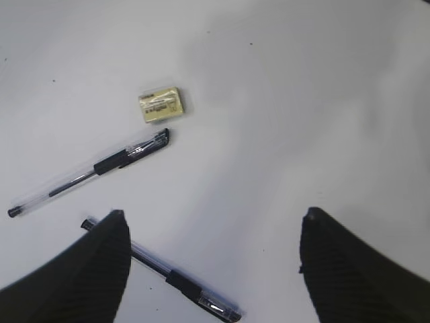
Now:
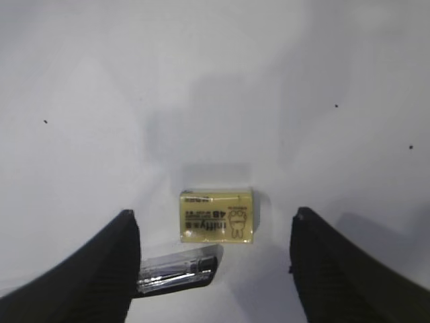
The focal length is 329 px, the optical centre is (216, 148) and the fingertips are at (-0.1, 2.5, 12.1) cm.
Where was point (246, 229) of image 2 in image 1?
[177, 105]
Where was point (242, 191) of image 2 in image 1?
[170, 87]
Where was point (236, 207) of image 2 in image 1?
[169, 95]
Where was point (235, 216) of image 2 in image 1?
[170, 100]
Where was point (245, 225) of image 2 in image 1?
[176, 103]
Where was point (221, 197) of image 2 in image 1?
[160, 93]
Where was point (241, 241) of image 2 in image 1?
[176, 112]
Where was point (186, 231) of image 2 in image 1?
[146, 115]
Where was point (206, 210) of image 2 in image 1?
[154, 101]
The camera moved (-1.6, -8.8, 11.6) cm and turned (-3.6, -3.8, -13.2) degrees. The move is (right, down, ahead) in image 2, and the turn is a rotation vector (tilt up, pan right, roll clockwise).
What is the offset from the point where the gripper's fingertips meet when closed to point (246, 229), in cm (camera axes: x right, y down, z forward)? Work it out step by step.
Match in image 1: (177, 105)
Lens distortion: small
With the camera's turn undone = (177, 105) rotated by (3.6, 3.8, 13.2) degrees = (212, 79)
Parallax in y = 79 - 229 = -150 px
Pixels from centre = 79 - 148 = -69 px
Depth = (focal length · move down - pixels from centre · move ahead) / parallax = (329 · (-8.8) - (-69) · 11.6) / (-150) = (-2895.2 - (-800.4)) / (-150) = -2094.8 / (-150) = 14.0 cm
Right of the camera = (x - centre x) · depth / focal length = (246 - 216) · 14.0 / 329 = 1.3 cm
Down from the camera = (y - centre y) · depth / focal length = (229 - 148) · 14.0 / 329 = 3.4 cm
From the fingertips = (right, down, depth) - fingertips = (1.3, 3.4, 14.0) - (-0.1, 2.5, 12.1) = (1.4, 0.9, 1.9) cm
Would closing now pinch that exact spot? maybe
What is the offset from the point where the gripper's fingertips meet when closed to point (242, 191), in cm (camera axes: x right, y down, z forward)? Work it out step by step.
Match in image 1: (170, 87)
Lens distortion: small
With the camera's turn undone = (170, 87) rotated by (3.6, 3.8, 13.2) degrees = (209, 59)
Parallax in y = 59 - 191 = -132 px
Pixels from centre = 59 - 148 = -89 px
Depth = (focal length · move down - pixels from centre · move ahead) / parallax = (329 · (-8.8) - (-89) · 11.6) / (-132) = (-2895.2 - (-1032.4)) / (-132) = -1862.8 / (-132) = 14.1 cm
Right of the camera = (x - centre x) · depth / focal length = (242 - 216) · 14.1 / 329 = 1.1 cm
Down from the camera = (y - centre y) · depth / focal length = (191 - 148) · 14.1 / 329 = 1.8 cm
From the fingertips = (right, down, depth) - fingertips = (1.1, 1.8, 14.1) - (-0.1, 2.5, 12.1) = (1.2, -0.7, 2.0) cm
Would closing now pinch that exact spot? no
